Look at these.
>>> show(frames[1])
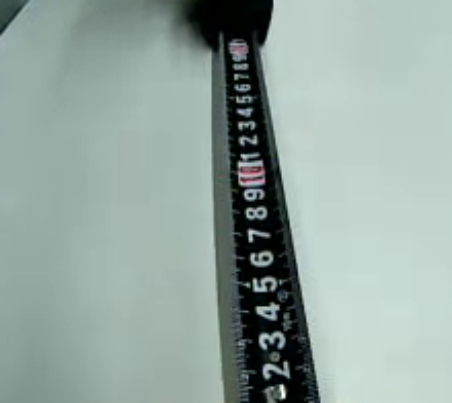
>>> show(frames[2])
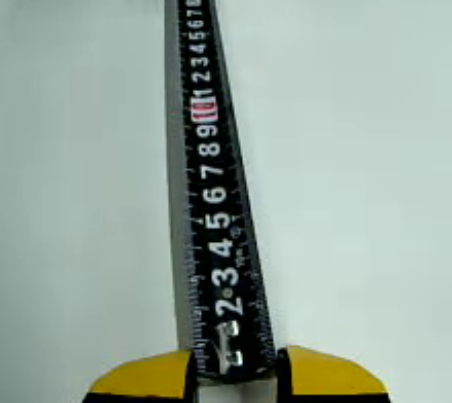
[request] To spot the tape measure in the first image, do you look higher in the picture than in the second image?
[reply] no
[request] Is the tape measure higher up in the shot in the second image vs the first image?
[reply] yes
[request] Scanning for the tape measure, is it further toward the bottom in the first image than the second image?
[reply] yes
